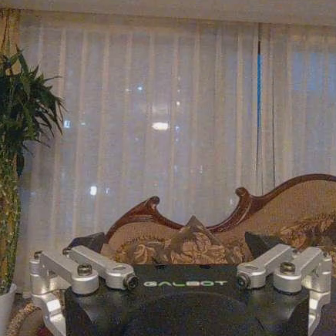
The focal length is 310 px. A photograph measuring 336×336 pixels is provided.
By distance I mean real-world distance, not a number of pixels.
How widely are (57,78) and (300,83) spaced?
2096 millimetres

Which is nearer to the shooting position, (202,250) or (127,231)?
(202,250)

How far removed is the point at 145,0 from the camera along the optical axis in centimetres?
222.2

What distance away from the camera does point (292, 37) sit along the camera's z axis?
8.876ft

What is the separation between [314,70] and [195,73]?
1057 mm

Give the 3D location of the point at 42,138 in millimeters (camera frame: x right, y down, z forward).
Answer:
(-1039, -245, 2475)

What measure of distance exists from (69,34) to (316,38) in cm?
217.0

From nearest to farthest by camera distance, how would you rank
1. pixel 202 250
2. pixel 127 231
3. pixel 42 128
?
pixel 202 250 < pixel 127 231 < pixel 42 128

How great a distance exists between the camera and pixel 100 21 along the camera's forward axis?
257.5cm

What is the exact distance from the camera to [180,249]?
62.23 inches

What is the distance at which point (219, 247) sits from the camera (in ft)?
5.305

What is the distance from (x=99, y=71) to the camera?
8.390ft

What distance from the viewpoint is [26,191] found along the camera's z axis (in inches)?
97.15

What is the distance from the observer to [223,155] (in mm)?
2589

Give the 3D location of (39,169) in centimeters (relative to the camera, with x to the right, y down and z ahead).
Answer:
(-106.6, 1.6, 249.1)

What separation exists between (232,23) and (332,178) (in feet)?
5.131

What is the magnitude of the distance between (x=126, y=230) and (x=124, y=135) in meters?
0.951

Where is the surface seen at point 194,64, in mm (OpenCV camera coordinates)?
(226, -880, 2600)

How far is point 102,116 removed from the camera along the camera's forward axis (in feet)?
8.359

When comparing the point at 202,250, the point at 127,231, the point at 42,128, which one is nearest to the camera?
the point at 202,250

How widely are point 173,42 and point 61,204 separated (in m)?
1.668

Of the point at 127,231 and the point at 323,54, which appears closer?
the point at 127,231
